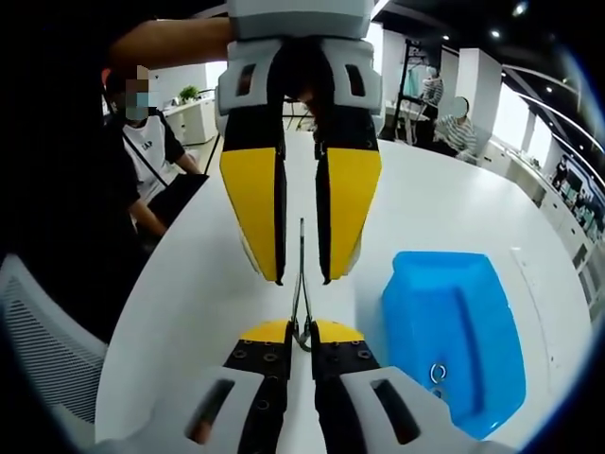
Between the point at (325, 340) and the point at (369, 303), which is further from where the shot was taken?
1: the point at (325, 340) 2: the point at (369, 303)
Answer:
2
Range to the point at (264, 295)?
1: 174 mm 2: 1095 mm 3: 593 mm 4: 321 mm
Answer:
1
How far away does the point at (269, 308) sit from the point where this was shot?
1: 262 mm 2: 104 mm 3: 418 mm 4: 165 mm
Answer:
4
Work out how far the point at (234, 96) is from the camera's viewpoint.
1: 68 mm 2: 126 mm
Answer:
1
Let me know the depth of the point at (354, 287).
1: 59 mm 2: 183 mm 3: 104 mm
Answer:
2
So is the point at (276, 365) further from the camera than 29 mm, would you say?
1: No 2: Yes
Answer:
2
